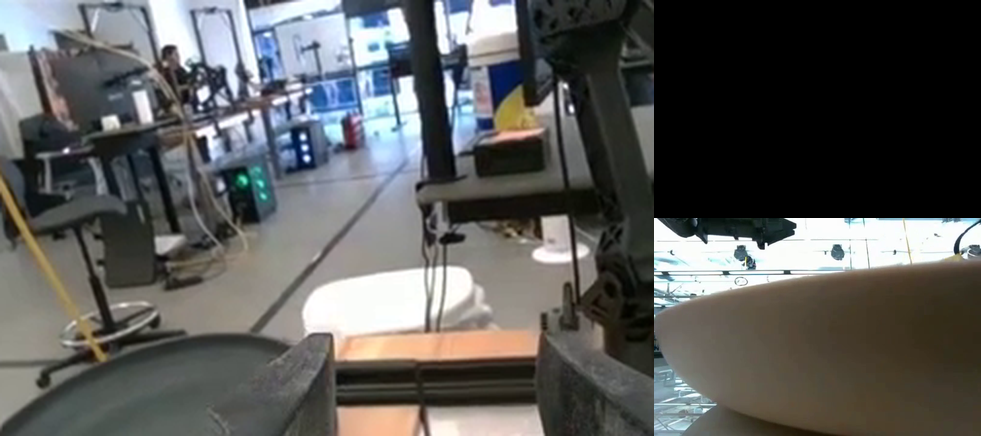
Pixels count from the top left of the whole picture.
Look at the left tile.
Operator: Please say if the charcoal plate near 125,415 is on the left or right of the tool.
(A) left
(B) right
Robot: A
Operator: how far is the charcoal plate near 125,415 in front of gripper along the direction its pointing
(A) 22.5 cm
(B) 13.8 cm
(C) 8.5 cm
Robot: A
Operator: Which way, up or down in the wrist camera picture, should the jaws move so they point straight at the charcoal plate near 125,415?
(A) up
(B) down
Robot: B
